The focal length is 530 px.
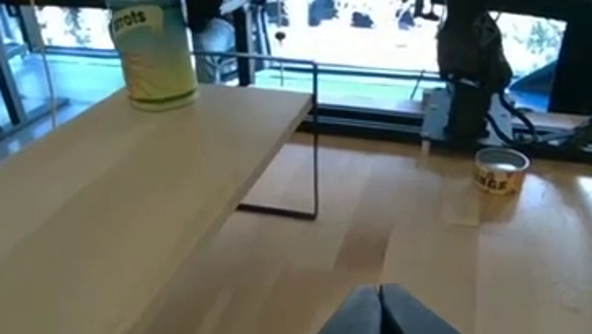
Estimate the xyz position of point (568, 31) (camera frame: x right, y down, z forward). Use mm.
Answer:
(532, -263, 1023)

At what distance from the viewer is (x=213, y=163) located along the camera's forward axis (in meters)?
0.410

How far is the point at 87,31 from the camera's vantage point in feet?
11.609

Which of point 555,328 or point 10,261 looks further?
point 555,328

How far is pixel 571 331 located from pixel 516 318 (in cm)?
4.7

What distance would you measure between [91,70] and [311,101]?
3.249 metres

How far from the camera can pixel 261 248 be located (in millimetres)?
558

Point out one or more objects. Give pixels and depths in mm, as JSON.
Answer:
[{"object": "yellow-green can", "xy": [153, 39], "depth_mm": 482}]

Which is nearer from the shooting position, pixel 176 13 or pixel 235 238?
pixel 176 13

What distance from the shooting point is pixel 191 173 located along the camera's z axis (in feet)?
1.305

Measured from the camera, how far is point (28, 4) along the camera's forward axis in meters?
2.153

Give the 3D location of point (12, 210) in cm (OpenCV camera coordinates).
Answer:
(-18.9, 3.0, 36.0)

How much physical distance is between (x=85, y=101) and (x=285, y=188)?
2660mm

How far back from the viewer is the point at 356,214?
0.609 metres

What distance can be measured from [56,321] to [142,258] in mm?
60

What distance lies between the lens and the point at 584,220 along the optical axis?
583mm

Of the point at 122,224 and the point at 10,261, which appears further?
the point at 122,224

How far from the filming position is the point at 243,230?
59.0cm
